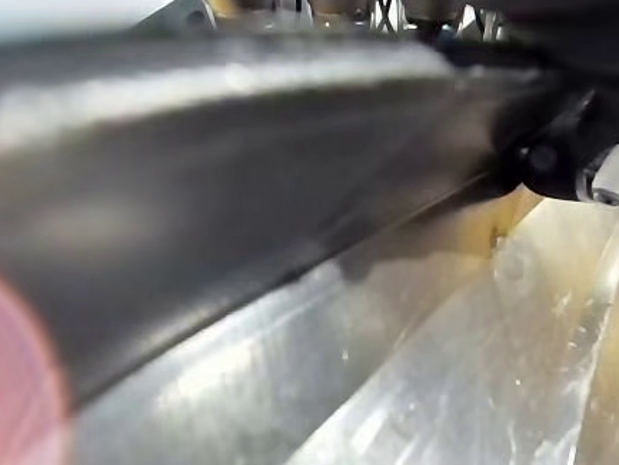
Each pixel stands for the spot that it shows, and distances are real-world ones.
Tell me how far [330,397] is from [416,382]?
21mm

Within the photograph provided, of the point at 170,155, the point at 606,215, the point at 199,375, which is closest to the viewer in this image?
the point at 170,155

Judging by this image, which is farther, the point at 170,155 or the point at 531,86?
the point at 531,86

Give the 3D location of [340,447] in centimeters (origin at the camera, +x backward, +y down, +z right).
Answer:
(-8.1, 3.9, 0.6)

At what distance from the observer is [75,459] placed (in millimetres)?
65

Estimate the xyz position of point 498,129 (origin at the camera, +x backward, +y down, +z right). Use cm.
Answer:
(-9.1, -2.2, 4.0)

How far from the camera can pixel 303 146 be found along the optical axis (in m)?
0.063

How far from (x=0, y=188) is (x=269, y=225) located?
0.033 meters

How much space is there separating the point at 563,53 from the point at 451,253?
0.181 ft

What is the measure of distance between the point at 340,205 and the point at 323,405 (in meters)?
0.037

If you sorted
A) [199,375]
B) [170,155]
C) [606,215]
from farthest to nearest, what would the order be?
[606,215]
[199,375]
[170,155]

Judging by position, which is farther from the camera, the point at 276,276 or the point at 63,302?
the point at 276,276

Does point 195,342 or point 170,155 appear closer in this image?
point 170,155

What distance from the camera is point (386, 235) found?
3.79 inches

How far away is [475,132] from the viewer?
0.087 m

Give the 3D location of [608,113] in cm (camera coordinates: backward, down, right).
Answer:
(-8.5, -2.4, 6.1)

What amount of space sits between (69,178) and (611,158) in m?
0.099

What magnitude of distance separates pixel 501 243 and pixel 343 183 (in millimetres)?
68

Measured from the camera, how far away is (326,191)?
0.241 feet

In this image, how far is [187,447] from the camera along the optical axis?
2.77 inches

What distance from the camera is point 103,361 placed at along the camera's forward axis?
68 mm

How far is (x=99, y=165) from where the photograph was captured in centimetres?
5.0

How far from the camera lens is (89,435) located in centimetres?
6.7
